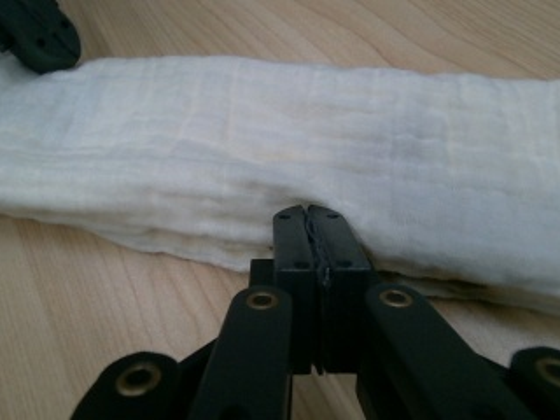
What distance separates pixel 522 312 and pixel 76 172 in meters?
0.117

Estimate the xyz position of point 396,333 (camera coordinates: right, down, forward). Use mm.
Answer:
(18, 19, 60)

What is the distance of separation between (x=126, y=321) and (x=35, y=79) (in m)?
0.096

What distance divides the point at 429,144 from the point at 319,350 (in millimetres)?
60

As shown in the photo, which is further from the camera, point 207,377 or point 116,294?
point 116,294

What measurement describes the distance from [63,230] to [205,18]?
0.107m

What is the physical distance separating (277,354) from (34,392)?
91 mm

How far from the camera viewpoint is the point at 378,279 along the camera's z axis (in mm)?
76

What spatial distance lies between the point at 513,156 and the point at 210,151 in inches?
3.13

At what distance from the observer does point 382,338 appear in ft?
0.203

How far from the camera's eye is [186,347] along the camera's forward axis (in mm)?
107

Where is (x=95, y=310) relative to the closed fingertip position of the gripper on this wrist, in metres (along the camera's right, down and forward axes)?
(-0.062, 0.024, 0.001)

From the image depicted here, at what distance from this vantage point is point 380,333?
2.46 inches

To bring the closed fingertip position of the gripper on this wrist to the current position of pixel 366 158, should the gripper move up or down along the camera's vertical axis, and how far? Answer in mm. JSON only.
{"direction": "up", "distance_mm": 20}

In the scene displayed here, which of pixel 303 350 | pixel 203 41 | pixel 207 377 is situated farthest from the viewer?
pixel 203 41

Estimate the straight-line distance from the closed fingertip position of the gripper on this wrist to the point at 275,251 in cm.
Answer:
3.4

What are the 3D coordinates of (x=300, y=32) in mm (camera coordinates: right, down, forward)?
(8, -73, 155)

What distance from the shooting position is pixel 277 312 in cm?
6.5

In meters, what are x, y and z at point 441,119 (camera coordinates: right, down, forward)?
(0.044, -0.024, 0.104)

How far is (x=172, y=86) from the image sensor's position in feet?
0.417

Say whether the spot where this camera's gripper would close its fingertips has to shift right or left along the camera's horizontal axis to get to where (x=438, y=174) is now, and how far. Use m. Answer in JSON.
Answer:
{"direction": "right", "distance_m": 0.033}

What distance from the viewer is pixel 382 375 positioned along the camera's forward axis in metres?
0.066

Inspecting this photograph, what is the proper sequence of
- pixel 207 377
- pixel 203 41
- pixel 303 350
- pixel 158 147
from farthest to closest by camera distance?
pixel 203 41
pixel 158 147
pixel 303 350
pixel 207 377

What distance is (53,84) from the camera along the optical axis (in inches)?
5.29

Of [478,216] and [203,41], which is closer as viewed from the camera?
[478,216]

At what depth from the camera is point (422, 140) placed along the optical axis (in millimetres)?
101

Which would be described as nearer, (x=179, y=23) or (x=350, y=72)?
(x=350, y=72)
